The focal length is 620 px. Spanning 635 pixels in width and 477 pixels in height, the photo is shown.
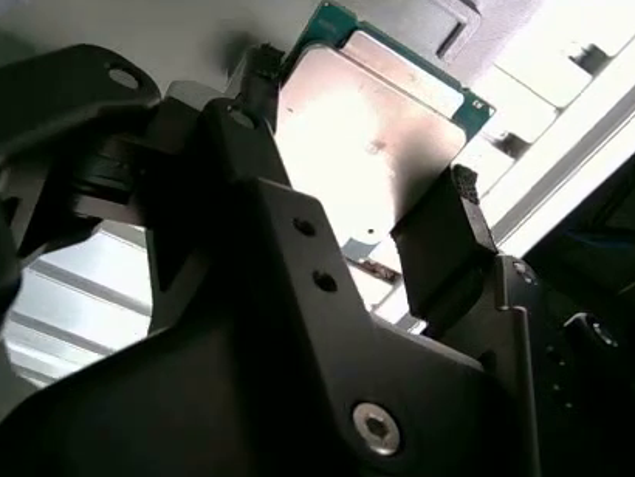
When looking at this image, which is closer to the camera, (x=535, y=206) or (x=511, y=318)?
(x=511, y=318)

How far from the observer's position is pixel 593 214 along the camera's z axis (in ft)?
3.990

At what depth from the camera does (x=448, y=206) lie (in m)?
0.153

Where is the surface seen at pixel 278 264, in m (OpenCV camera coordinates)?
(-0.005, 0.004, 0.083)

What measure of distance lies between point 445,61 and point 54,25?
0.129 meters

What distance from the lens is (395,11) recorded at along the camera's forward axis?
195mm

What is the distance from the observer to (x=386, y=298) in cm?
29.8

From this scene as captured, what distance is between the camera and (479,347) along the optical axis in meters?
0.113

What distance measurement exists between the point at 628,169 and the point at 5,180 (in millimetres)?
1262

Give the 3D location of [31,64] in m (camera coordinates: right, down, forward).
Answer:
(-0.046, -0.028, 0.098)

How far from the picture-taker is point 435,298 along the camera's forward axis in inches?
5.74

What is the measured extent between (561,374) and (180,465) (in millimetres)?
65

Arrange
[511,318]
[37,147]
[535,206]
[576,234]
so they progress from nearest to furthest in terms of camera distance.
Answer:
[37,147] < [511,318] < [535,206] < [576,234]

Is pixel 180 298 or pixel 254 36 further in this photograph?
pixel 254 36

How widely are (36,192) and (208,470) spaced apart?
0.180 feet

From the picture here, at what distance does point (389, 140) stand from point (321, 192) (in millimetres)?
21

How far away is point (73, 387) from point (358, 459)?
3.1 centimetres

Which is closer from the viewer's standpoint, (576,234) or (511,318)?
(511,318)

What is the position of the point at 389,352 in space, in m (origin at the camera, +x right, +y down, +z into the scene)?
(0.011, 0.017, 0.092)

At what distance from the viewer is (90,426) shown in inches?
2.38

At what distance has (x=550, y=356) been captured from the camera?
0.103 meters

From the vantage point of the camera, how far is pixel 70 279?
0.918 feet

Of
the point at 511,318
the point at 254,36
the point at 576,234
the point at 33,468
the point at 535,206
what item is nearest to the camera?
the point at 33,468
